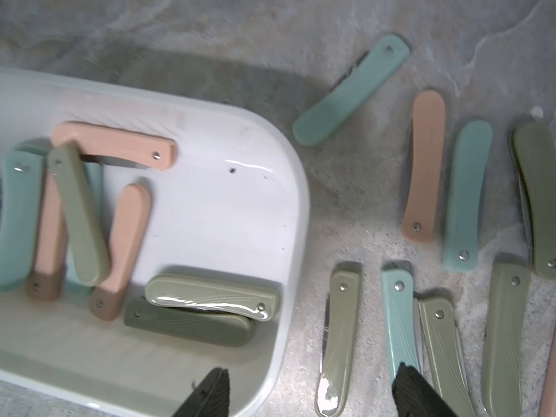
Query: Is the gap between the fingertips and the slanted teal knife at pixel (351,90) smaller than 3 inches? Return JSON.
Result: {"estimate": false}
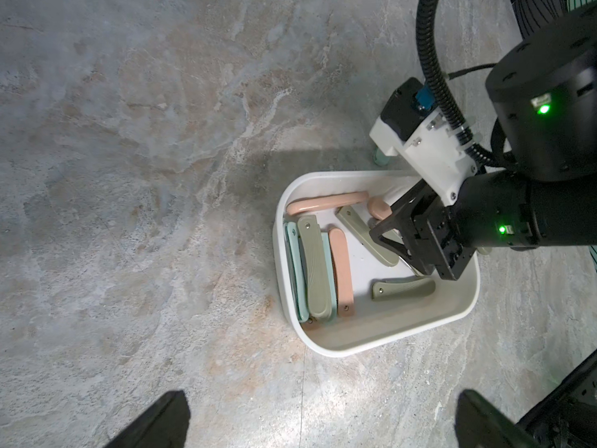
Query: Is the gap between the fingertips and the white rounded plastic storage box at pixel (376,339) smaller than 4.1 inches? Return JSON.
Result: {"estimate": false}
